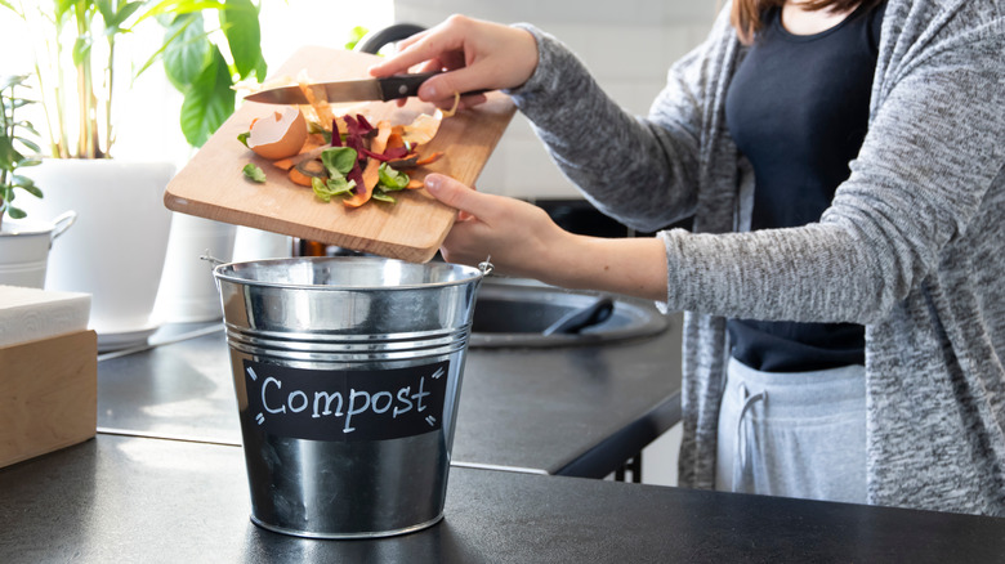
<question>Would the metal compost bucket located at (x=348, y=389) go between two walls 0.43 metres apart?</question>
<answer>yes</answer>
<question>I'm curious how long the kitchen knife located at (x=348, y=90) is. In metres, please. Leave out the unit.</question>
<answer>0.2</answer>
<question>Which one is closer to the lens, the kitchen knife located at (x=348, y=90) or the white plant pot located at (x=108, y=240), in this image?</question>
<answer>kitchen knife</answer>
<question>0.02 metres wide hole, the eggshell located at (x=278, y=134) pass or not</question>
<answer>no</answer>
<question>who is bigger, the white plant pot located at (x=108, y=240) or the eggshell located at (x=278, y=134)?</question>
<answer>white plant pot</answer>
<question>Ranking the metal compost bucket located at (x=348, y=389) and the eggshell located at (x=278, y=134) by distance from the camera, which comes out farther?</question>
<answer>eggshell</answer>
